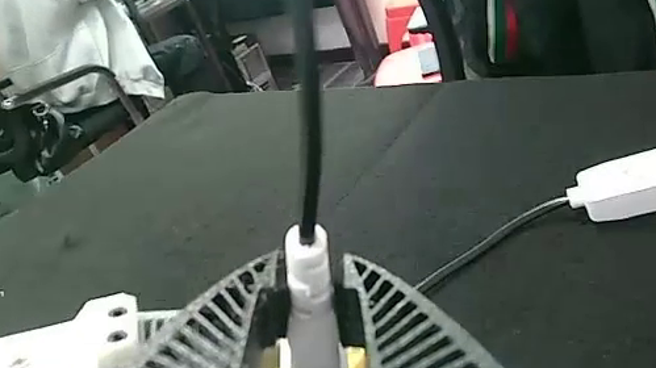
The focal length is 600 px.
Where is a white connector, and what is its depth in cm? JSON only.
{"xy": [312, 358], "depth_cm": 11.6}
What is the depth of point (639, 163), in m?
0.302
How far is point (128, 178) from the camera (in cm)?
54.0
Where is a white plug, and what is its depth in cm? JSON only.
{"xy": [646, 182], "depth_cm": 29.2}
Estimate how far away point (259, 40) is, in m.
2.513
